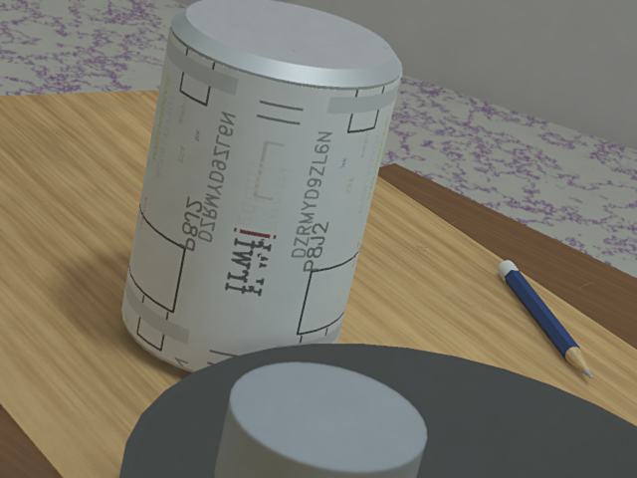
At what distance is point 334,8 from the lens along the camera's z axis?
13.214 ft

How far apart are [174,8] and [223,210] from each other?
12.334 ft

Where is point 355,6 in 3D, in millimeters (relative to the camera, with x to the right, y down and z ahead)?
(100, -624, 4003)

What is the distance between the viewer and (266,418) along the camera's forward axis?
0.22 metres

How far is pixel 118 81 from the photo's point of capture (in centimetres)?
349.9

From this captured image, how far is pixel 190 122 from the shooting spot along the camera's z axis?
450 millimetres

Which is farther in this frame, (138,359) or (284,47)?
(138,359)

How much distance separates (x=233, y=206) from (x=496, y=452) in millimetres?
110

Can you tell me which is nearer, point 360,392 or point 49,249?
point 360,392

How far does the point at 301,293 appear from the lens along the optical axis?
46.8cm

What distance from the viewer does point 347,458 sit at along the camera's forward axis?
0.21 m

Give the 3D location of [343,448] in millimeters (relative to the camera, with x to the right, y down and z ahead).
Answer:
(4, 30, 214)

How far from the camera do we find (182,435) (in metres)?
0.41

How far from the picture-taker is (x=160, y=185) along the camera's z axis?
465mm

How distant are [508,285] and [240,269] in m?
0.17

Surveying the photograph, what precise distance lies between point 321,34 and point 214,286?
0.284 ft

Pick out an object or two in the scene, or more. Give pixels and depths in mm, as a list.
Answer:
- pencil [542, 316]: 564 mm

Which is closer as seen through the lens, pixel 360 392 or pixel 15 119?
pixel 360 392
